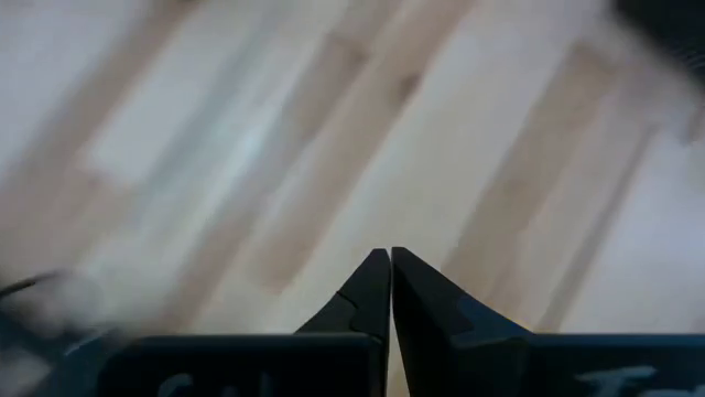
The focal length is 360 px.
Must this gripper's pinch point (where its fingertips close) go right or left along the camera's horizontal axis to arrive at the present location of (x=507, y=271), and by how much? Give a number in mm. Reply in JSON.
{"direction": "right", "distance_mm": 109}

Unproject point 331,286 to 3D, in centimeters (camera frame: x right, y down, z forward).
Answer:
(-1.9, 6.3, 26.9)

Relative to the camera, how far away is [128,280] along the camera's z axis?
257 millimetres

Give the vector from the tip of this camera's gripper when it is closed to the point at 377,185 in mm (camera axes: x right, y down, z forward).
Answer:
(6, -32, 167)

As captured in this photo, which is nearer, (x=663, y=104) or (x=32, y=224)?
(x=32, y=224)

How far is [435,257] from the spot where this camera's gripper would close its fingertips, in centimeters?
17.7

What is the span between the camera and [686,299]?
29.2cm

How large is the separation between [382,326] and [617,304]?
0.312 m

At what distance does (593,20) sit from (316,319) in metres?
0.365

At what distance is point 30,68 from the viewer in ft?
0.857

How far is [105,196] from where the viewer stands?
260 millimetres

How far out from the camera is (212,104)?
271 millimetres

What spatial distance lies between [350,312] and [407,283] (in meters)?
0.022

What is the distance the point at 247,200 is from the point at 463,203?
16.7 centimetres

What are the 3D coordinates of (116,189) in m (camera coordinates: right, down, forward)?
(-0.177, -0.010, 0.261)

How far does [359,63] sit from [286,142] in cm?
8.6

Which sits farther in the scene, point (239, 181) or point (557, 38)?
point (557, 38)

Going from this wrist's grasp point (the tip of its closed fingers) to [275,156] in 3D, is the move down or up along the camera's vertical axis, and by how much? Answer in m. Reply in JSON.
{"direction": "up", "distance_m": 0.054}

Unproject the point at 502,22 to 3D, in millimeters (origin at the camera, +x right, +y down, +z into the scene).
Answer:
(123, -150, 295)

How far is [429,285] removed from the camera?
79 mm

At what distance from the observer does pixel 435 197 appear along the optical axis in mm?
280

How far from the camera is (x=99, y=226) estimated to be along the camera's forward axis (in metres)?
0.258

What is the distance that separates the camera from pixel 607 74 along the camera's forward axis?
0.985 feet

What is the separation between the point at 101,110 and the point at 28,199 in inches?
3.21
